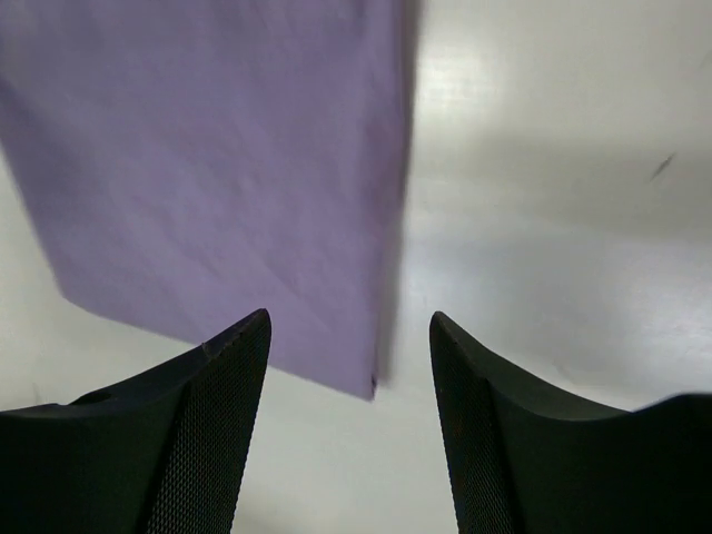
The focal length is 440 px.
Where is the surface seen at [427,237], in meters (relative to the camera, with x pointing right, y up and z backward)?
(0.029, 0.012, -0.204)

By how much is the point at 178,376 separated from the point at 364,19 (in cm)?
15.4

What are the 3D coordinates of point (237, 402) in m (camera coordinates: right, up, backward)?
(-0.033, -0.036, -0.112)

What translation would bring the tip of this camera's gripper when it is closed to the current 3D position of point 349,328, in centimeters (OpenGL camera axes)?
(-0.3, -1.5, -8.4)

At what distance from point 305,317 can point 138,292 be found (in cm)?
12.8

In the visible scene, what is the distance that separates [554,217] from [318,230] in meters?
0.108

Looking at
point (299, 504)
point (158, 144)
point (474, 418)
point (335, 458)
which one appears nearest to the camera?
point (474, 418)

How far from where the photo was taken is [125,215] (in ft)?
0.861

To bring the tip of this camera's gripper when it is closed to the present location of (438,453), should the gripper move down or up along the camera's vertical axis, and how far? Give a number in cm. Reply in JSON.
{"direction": "down", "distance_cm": 8.9}

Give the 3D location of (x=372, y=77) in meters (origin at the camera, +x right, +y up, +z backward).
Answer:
(0.003, 0.078, -0.182)

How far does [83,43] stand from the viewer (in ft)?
0.740

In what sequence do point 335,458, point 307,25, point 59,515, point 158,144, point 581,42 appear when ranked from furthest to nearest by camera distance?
point 335,458 > point 158,144 > point 307,25 > point 581,42 > point 59,515

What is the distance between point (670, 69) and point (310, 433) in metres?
0.265

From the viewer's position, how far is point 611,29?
0.489ft

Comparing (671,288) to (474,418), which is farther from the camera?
(671,288)

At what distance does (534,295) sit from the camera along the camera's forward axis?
0.634ft

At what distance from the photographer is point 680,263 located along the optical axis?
16.5cm

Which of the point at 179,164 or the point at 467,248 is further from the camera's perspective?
the point at 179,164

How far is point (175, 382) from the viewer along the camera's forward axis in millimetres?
85

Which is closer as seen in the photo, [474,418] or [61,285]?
[474,418]

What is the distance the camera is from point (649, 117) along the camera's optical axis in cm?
15.4

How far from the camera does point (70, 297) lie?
31.1 centimetres

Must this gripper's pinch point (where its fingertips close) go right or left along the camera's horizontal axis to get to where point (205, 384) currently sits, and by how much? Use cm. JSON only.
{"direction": "left", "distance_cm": 2.7}

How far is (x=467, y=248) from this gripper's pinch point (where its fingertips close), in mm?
76

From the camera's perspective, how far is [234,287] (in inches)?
10.08

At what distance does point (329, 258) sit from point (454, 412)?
129 mm

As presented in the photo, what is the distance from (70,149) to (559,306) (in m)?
0.280
